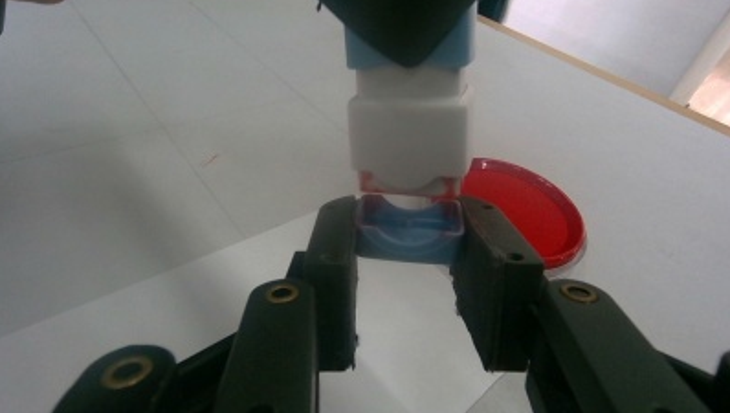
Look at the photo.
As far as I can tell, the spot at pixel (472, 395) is fourteen centimetres from the camera.
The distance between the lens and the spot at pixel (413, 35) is seven centimetres.
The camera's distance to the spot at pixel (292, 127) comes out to twenty-four centimetres.
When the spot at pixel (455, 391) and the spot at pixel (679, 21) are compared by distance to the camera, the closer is the spot at pixel (455, 391).
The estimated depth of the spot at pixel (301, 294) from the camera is seven centimetres.
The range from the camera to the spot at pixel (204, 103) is twenty-five centimetres.
